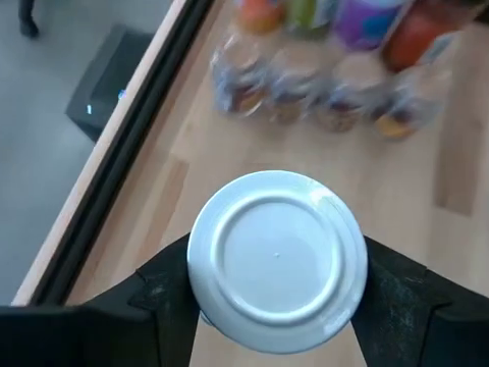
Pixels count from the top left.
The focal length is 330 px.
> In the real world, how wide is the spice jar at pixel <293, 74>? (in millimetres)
36 millimetres
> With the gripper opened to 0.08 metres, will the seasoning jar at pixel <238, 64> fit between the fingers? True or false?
True
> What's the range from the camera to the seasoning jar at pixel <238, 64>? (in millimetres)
228 millimetres
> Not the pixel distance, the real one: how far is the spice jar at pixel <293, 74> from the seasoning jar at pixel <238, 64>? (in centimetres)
3.9 centimetres
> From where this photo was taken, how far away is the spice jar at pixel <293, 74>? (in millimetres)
224 millimetres
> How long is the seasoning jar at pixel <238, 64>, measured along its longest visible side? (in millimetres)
59 millimetres
